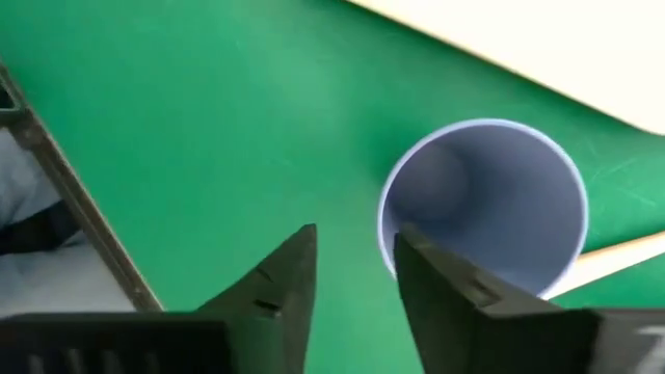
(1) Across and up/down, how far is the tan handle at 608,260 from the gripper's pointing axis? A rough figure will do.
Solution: It's 17 centimeters to the right and 7 centimeters down.
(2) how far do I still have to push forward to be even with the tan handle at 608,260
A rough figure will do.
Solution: About 9 centimeters, forward only.
